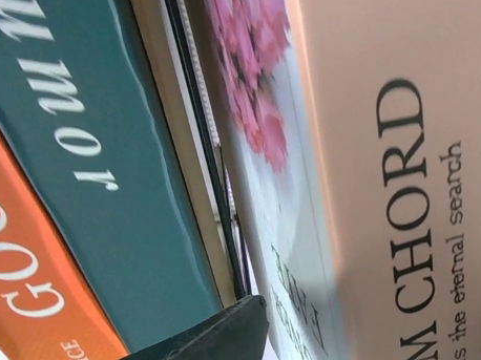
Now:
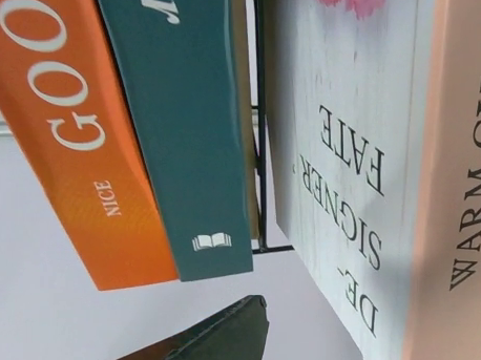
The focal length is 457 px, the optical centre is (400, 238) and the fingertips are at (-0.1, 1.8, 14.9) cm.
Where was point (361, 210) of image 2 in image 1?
out of view
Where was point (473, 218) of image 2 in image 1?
out of view
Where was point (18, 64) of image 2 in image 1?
out of view
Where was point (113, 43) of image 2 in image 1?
[54, 217]
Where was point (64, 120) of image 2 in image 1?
[18, 292]
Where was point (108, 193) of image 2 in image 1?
[77, 351]
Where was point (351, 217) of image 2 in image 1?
out of view
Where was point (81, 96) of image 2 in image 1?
[32, 268]
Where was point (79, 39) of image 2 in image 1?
[20, 219]
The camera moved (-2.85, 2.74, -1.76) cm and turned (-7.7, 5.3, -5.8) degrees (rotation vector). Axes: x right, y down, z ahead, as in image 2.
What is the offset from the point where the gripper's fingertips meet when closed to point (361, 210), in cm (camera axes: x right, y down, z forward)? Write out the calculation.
Same point in image 1: out of view, so can't triangulate
Depth ≈ 16.0 cm
Right of the camera = (x - centre x) * depth / focal length = (361 - 400) * 16.0 / 457 = -1.4 cm
Down from the camera = (y - centre y) * depth / focal length = (210 - 238) * 16.0 / 457 = -1.0 cm
Offset = (right, down, depth) - fingertips = (-1.4, -1.0, 16.0) - (-0.1, 1.8, 14.9) = (-1.3, -2.8, 1.1) cm
Between the fingers? no
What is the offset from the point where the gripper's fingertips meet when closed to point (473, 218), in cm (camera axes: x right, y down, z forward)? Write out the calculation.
Same point in image 1: out of view, so can't triangulate
Depth ≈ 13.4 cm
Right of the camera = (x - centre x) * depth / focal length = (473 - 400) * 13.4 / 457 = 2.1 cm
Down from the camera = (y - centre y) * depth / focal length = (218 - 238) * 13.4 / 457 = -0.6 cm
Offset = (right, down, depth) - fingertips = (2.1, -0.6, 13.4) - (-0.1, 1.8, 14.9) = (2.2, -2.4, -1.5) cm
Between the fingers? no
